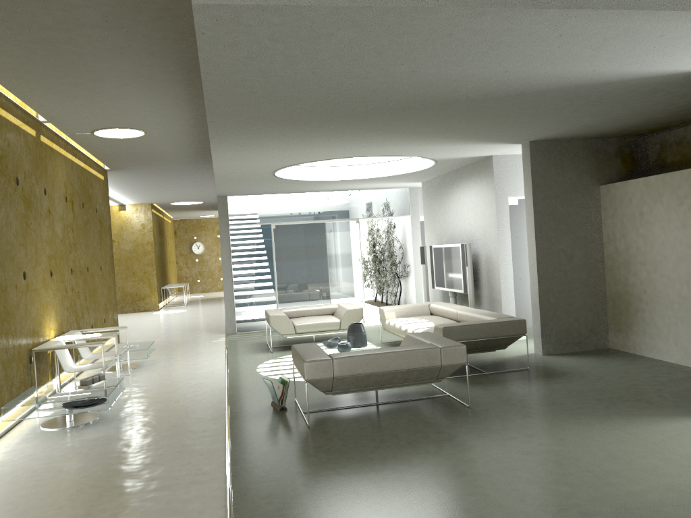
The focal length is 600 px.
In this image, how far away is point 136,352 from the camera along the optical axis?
350 inches

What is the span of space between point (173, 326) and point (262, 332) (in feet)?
10.3

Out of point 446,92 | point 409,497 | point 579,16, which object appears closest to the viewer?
point 579,16

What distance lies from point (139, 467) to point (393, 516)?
2.08 metres

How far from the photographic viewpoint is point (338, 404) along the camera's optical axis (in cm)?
583

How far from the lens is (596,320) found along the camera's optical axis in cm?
769

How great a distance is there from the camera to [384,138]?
21.8 ft

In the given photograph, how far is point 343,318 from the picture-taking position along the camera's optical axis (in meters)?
9.35

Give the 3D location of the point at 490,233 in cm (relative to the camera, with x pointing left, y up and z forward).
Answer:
(-212, 37, 878)

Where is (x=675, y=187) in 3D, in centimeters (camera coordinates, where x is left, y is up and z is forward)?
(-354, 76, 641)

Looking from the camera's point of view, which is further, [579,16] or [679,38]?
[679,38]

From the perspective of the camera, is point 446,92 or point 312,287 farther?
point 312,287

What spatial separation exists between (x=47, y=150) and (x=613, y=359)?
24.2ft

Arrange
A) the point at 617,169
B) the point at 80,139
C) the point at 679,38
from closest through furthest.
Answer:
the point at 679,38 → the point at 617,169 → the point at 80,139

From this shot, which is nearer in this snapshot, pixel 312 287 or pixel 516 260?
pixel 516 260

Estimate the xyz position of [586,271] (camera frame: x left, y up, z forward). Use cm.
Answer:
(-308, -16, 766)

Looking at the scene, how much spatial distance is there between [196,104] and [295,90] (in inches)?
116

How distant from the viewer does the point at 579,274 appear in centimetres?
765

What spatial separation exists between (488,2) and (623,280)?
5.28m

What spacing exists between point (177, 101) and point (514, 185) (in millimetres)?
4749

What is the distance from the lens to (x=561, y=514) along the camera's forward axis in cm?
321

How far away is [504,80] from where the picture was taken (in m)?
4.55

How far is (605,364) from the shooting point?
6790mm
